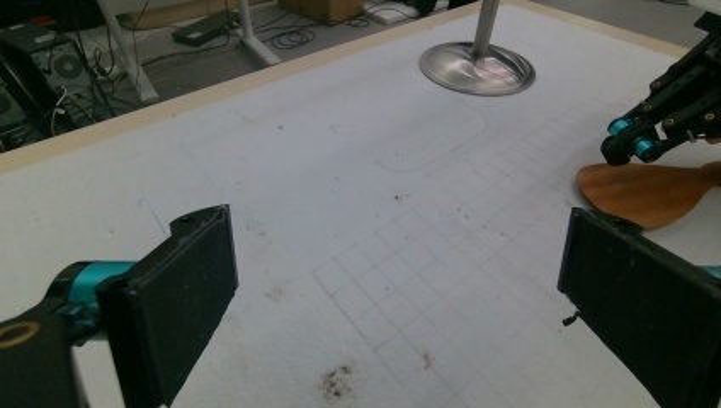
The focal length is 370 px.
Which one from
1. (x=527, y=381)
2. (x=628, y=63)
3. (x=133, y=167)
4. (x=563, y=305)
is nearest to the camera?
(x=527, y=381)

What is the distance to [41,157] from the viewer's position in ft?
1.21

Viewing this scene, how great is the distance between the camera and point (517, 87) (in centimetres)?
44.7

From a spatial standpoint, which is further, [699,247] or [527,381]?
[699,247]

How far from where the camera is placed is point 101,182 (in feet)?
1.08

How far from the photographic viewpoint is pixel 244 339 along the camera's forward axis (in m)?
0.23

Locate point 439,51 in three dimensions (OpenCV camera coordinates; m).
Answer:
(0.109, -0.211, 0.511)

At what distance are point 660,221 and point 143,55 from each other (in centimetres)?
229.5

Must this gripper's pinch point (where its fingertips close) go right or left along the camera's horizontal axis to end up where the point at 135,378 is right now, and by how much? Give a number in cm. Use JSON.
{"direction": "left", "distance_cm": 4.6}

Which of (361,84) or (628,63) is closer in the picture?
(361,84)

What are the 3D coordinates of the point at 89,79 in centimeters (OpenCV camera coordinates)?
(-101.1, -46.5, 136.2)

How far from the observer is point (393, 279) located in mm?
261

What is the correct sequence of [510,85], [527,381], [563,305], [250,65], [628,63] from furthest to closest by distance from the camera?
[250,65], [628,63], [510,85], [563,305], [527,381]

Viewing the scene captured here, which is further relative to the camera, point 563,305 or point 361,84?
point 361,84

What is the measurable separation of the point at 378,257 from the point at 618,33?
0.58 m

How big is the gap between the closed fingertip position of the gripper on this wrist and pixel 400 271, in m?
0.16

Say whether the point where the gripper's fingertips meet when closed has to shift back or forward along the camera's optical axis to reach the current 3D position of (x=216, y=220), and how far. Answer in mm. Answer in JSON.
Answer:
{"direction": "back", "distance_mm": 30}

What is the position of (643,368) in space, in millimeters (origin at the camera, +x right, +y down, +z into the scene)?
(54, 31, 70)

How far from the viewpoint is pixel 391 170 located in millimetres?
342

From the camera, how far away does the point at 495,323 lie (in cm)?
23.8

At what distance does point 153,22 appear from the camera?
2.19 m

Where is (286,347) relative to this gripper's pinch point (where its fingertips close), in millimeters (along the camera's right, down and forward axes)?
(-55, 81, 113)

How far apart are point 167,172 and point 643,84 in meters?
0.56

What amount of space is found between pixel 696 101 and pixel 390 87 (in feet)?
0.94

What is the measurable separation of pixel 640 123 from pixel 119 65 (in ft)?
6.89

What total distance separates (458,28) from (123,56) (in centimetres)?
173.4

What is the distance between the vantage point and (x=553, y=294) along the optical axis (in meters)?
0.25
